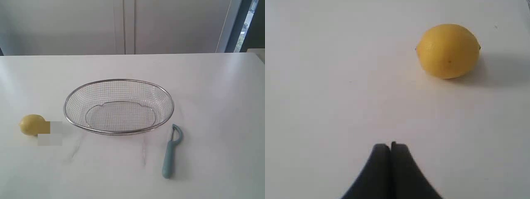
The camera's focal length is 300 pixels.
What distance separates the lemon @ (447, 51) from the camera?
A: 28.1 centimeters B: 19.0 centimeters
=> A
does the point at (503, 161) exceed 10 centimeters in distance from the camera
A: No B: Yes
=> B
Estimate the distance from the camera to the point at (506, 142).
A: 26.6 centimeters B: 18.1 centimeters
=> A
